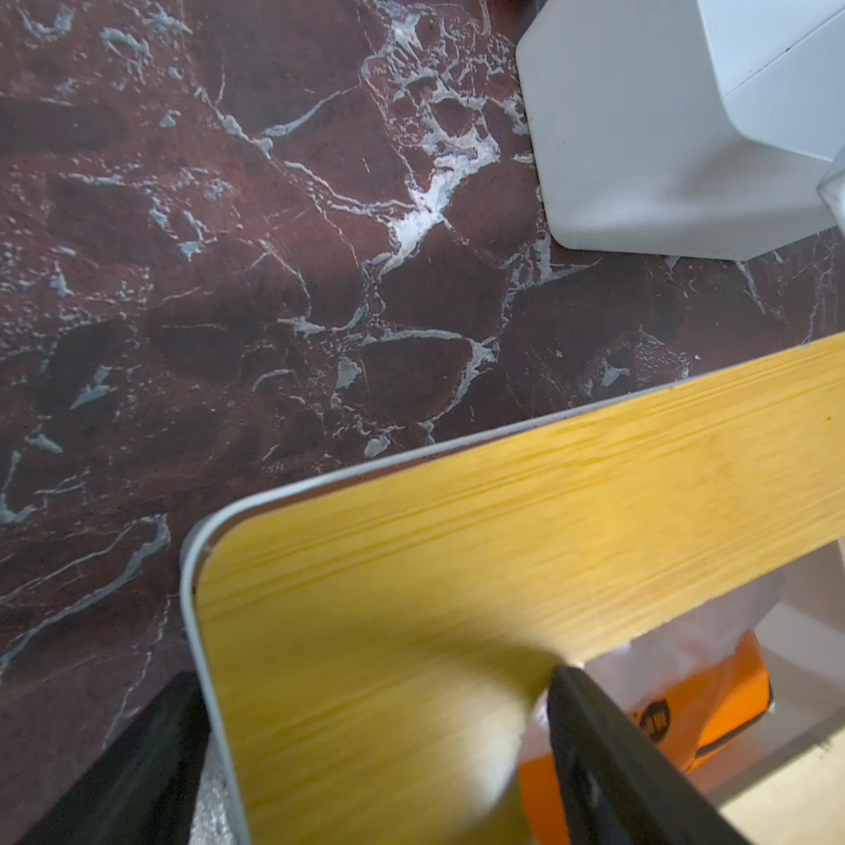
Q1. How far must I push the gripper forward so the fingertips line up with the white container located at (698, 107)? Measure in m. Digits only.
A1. 0.159

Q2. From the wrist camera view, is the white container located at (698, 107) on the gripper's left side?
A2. No.

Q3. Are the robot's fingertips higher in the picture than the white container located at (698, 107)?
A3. No.

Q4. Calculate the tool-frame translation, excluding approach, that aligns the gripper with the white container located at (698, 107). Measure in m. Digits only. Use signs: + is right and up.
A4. 0.129, 0.107

